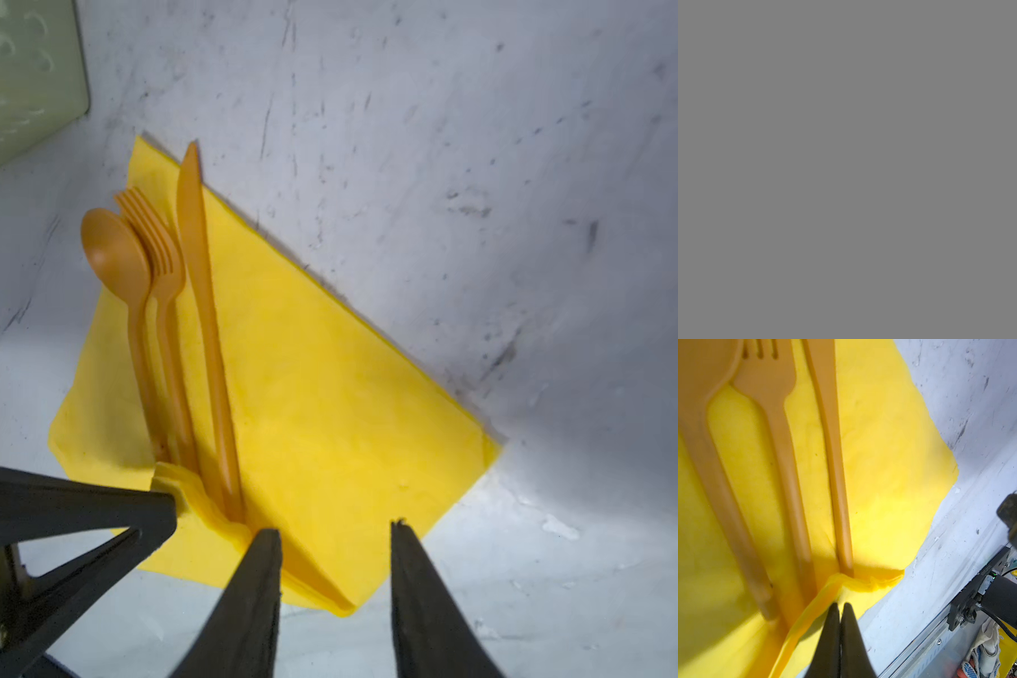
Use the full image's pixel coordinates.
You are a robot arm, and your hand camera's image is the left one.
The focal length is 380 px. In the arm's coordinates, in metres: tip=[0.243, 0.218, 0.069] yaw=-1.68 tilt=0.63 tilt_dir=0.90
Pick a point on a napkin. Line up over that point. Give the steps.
Napkin: pixel (323, 423)
Spot straight below the gripper: (398, 458)
Error right in the image: about -0.031 m
Error up in the image: about 0.007 m
Image right, in the arm's axes = (cos(yaw), sin(yaw)) = (cos(-1.68), sin(-1.68)) = (-0.109, -0.994)
Image up, in the arm's axes = (-sin(yaw), cos(yaw)) = (0.994, -0.109)
Move = error right * image right + error up * image up = -0.031 * (-0.109, -0.994) + 0.007 * (0.994, -0.109) = (0.010, 0.030) m
Target = tip + move = (0.243, 0.218) + (0.010, 0.030) = (0.253, 0.248) m
Length of the move = sqrt(0.010^2 + 0.030^2) = 0.032 m
Lined up to begin with (within 0.02 m)? 0.032 >= 0.02, so no
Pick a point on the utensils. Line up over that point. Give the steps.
Utensils: pixel (170, 352)
Spot straight below the gripper: (398, 458)
Error right in the image: about -0.112 m
Error up in the image: about 0.026 m
Image right, in the arm's axes = (cos(yaw), sin(yaw)) = (cos(-1.68), sin(-1.68)) = (-0.109, -0.994)
Image up, in the arm's axes = (-sin(yaw), cos(yaw)) = (0.994, -0.109)
Move = error right * image right + error up * image up = -0.112 * (-0.109, -0.994) + 0.026 * (0.994, -0.109) = (0.038, 0.108) m
Target = tip + move = (0.243, 0.218) + (0.038, 0.108) = (0.281, 0.326) m
Length of the move = sqrt(0.038^2 + 0.108^2) = 0.114 m
Lined up to begin with (within 0.02 m)? 0.114 >= 0.02, so no
